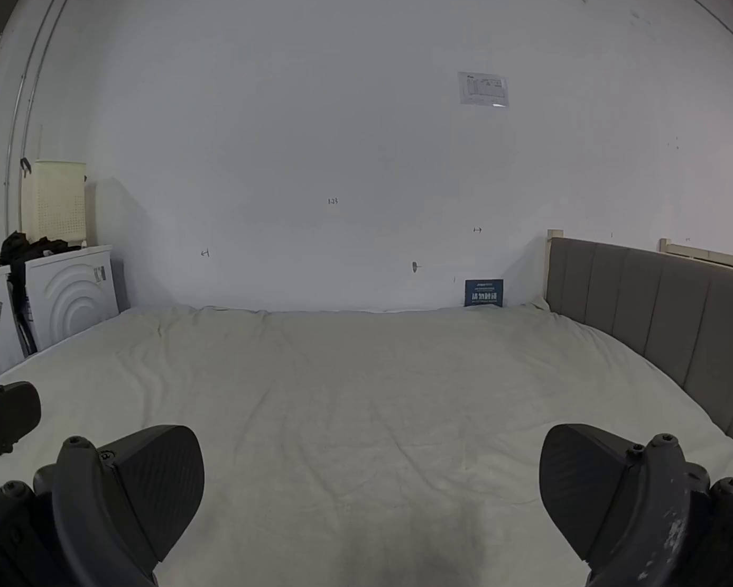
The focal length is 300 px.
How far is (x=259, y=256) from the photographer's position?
1287mm

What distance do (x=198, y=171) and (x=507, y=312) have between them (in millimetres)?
1518

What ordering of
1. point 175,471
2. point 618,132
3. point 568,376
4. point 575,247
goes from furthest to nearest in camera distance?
point 618,132 > point 575,247 > point 568,376 > point 175,471

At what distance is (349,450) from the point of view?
0.457 meters

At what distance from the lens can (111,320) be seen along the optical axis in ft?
3.360

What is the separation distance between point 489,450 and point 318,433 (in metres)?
0.296

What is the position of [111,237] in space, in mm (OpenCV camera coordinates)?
(-1504, -312, 1333)

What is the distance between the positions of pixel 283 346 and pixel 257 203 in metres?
0.702

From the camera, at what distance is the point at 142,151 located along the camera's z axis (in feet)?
3.951

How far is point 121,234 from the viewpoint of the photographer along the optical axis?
1322mm

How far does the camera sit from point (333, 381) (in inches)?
26.73

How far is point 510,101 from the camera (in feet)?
3.439

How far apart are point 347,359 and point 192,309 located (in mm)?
873

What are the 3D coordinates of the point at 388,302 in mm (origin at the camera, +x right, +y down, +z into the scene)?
(93, 38, 1290)

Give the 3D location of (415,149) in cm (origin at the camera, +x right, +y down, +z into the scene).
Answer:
(20.2, -59.6, 113.9)

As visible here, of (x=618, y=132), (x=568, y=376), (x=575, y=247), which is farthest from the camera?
(x=618, y=132)

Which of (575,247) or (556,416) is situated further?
(575,247)

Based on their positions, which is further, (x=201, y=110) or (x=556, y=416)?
(x=201, y=110)

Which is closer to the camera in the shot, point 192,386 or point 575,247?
point 192,386

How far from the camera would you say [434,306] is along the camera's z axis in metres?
1.281

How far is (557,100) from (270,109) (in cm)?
133.3

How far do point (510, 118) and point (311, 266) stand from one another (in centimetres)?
110.7

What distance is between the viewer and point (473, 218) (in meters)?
1.188
